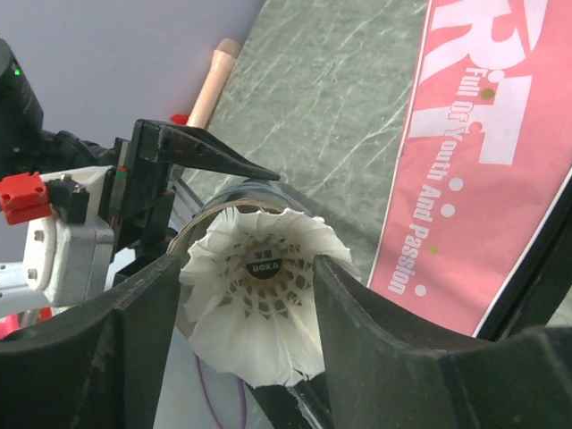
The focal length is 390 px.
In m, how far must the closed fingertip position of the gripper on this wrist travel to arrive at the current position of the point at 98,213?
0.118

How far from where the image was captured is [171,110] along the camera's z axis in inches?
27.85

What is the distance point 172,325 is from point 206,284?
22mm

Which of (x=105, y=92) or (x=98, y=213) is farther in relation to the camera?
(x=105, y=92)

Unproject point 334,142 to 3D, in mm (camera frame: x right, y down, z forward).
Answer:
(60, -90, 493)

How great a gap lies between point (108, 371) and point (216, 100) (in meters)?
0.674

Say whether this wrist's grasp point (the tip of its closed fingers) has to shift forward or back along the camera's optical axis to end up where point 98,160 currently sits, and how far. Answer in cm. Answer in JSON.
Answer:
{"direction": "forward", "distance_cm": 10.3}

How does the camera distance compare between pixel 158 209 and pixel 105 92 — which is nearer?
pixel 158 209

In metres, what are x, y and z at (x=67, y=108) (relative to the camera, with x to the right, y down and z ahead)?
(-0.354, -0.171, 0.600)

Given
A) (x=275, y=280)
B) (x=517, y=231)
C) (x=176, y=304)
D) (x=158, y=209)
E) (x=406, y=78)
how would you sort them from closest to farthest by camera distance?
1. (x=176, y=304)
2. (x=275, y=280)
3. (x=158, y=209)
4. (x=517, y=231)
5. (x=406, y=78)

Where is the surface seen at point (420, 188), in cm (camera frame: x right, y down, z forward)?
(12.7, -2.5, 37.8)

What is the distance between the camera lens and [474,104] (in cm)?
36.3

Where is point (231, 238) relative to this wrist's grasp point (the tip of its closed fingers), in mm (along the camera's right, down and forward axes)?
(-5, -9, 0)

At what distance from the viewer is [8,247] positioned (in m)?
0.647

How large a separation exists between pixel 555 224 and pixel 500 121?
98mm

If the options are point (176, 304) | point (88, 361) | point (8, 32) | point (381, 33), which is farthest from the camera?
point (8, 32)

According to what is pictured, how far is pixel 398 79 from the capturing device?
448 millimetres

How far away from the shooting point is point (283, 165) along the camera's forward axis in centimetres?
54.8

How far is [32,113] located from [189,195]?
463 millimetres

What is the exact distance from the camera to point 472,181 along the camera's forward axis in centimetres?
34.9

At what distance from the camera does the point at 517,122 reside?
338 mm

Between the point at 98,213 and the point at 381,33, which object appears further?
the point at 381,33

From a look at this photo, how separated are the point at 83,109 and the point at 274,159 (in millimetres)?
336

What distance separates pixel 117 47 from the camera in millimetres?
602

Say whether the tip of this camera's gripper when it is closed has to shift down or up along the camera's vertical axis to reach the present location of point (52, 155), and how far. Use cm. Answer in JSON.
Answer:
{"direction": "up", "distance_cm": 5.8}

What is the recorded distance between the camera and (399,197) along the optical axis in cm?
39.4

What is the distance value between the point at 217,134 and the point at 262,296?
55.9 centimetres
